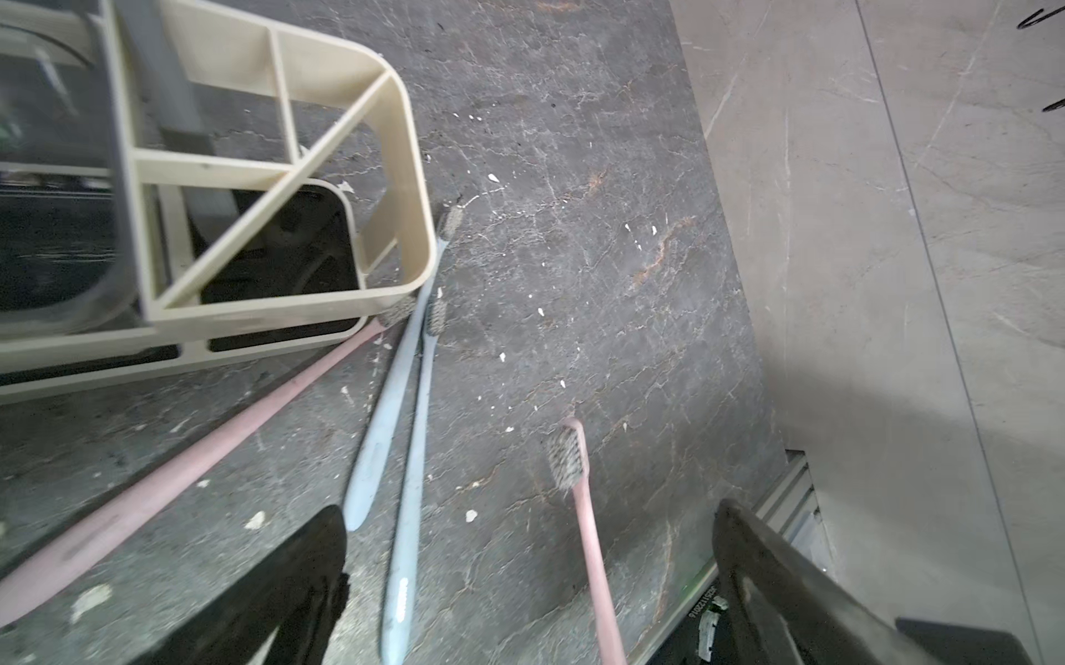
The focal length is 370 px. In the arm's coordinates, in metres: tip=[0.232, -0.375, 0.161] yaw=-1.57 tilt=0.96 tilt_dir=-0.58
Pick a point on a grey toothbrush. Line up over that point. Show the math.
Grey toothbrush: at (368, 472)
Where the gripper would land: (375, 480)
Gap right in the picture ≈ -0.005 m
Gap up in the picture ≈ 0.004 m
Picture right, in the arm's axes = (cos(yaw), sin(yaw)) = (cos(-1.57), sin(-1.57)) = (0.001, -1.000)
Picture up, in the arm's axes = (-sin(yaw), cos(yaw)) = (1.000, 0.001)
Move = gap right · picture right + gap up · picture up = -0.005 · (0.001, -1.000) + 0.004 · (1.000, 0.001) = (0.004, 0.005) m
Goal = tip + move = (0.232, -0.375) + (0.004, 0.005) = (0.236, -0.370) m
Distance to move = √(0.004² + 0.005²) = 0.006 m
Already lined up (within 0.02 m)? 0.006 < 0.02, so yes
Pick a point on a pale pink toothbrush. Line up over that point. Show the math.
Pale pink toothbrush: at (101, 532)
Where the gripper would land: (375, 480)
Gap right in the picture ≈ -0.099 m
Gap up in the picture ≈ -0.011 m
Picture right, in the arm's axes = (cos(yaw), sin(yaw)) = (cos(-1.57), sin(-1.57)) = (0.001, -1.000)
Picture up, in the arm's axes = (-sin(yaw), cos(yaw)) = (1.000, 0.001)
Move = gap right · picture right + gap up · picture up = -0.099 · (0.001, -1.000) + (-0.011) · (1.000, 0.001) = (-0.011, 0.099) m
Goal = tip + move = (0.232, -0.375) + (-0.011, 0.099) = (0.221, -0.276) m
Distance to move = √((-0.011)² + 0.099²) = 0.100 m
Already lined up (within 0.02 m)? 0.100 ≥ 0.02, so no
